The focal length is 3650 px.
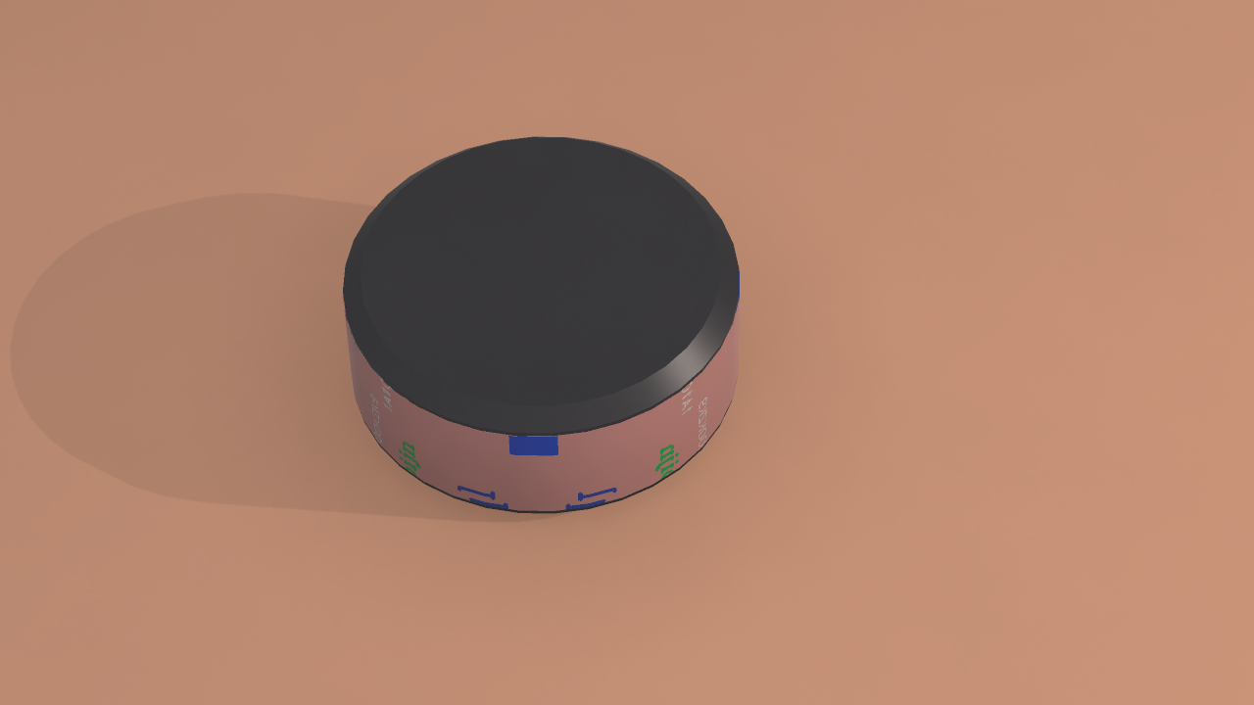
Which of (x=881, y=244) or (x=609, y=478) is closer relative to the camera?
(x=609, y=478)

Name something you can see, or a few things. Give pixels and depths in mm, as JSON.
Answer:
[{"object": "can", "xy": [543, 324], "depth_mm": 768}]

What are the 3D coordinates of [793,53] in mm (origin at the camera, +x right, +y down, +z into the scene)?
(40, -71, 868)

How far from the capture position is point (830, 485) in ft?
2.57

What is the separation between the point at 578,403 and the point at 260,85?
0.15 meters

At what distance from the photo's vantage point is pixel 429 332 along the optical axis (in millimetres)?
767

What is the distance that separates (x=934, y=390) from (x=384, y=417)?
0.399 feet

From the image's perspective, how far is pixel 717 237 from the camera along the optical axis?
0.78m

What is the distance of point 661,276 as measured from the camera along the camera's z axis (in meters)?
0.78

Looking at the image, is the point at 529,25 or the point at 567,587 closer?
the point at 567,587

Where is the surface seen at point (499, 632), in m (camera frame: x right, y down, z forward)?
(-0.027, 0.058, 0.759)

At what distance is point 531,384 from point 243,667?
8.3cm

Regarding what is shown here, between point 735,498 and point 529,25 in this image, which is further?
point 529,25

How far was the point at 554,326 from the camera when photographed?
0.77 metres

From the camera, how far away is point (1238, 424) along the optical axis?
79.3 cm

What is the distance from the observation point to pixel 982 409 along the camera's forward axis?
0.80 metres

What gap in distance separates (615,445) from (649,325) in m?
0.03

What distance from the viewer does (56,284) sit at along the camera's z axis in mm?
824
